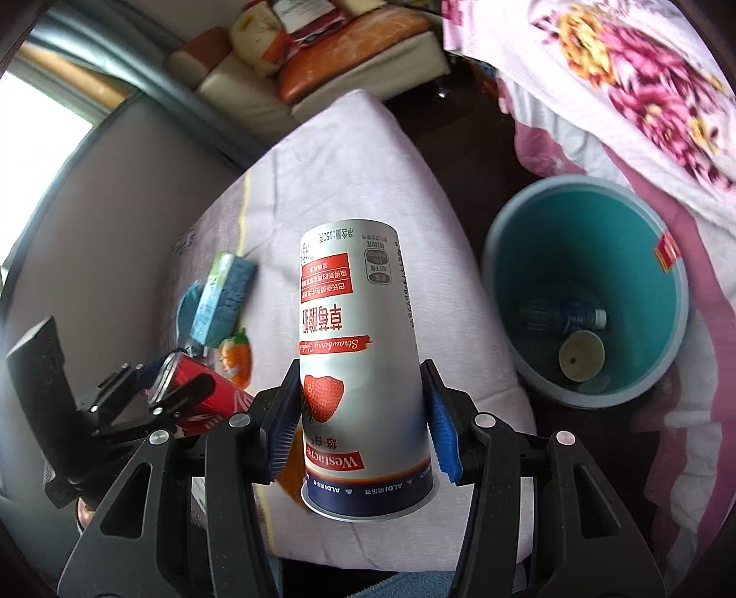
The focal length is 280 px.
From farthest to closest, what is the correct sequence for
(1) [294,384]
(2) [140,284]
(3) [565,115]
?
(2) [140,284], (3) [565,115], (1) [294,384]

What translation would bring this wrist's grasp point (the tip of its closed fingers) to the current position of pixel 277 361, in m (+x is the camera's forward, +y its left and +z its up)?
(0.150, 0.089, -0.030)

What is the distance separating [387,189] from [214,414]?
0.848 ft

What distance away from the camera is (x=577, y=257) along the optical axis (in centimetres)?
32.4

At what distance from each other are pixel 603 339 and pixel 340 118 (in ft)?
1.782

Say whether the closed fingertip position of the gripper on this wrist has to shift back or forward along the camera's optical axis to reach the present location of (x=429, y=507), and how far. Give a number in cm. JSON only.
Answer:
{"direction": "forward", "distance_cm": 3.2}

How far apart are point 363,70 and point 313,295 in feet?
3.473

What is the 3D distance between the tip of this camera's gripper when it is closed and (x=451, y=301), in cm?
10.7

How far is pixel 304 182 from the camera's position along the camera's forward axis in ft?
1.173

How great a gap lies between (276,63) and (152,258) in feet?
3.378

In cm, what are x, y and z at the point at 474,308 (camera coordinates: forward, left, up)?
(19.6, -8.1, -0.8)

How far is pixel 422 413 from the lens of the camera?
0.094 metres

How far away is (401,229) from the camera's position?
0.250m

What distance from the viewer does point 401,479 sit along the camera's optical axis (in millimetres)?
80

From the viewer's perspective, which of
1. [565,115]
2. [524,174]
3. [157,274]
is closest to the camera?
[565,115]

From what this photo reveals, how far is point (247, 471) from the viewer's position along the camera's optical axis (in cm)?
6.1

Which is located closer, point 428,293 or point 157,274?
point 428,293

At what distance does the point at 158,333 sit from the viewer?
19.43 inches

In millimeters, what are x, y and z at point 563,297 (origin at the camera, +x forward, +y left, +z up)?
(366, -316, 0)

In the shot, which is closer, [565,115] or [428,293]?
[428,293]

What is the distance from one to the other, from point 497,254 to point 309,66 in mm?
1052

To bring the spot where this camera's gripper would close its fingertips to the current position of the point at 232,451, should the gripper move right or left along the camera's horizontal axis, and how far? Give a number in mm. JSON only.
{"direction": "left", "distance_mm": 35}

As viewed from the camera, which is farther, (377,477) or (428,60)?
(428,60)

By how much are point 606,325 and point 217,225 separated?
2.267 ft

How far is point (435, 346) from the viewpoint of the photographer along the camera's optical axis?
0.662 ft

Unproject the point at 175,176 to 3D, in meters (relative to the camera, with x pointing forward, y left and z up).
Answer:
(0.772, 0.659, 0.426)

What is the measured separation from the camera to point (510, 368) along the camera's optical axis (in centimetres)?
17.4
